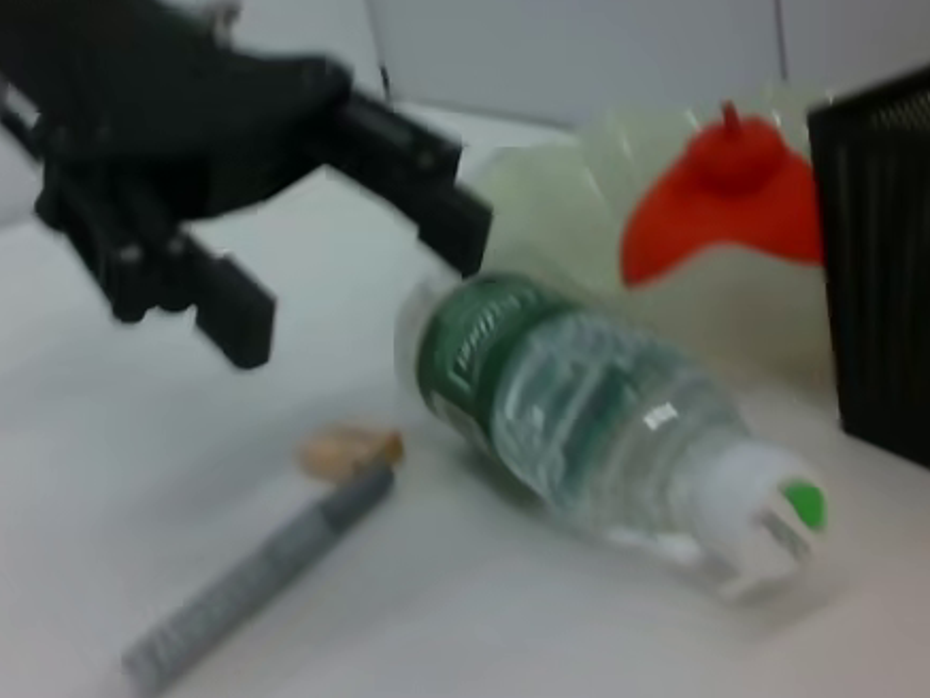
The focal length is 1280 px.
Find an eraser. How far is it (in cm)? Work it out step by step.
Location: (345, 452)
Edge pixels: (301, 465), (398, 433)
Size in pixels = sqrt((398 - 301)^2 + (465 - 433)^2) = 102 px
Physical size: about 3.8 cm
Depth = focal length * physical size / size in pixels = 1280 * 3.8 / 102 = 47.7 cm
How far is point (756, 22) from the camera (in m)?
0.653
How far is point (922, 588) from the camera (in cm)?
33.6
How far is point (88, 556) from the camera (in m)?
0.439
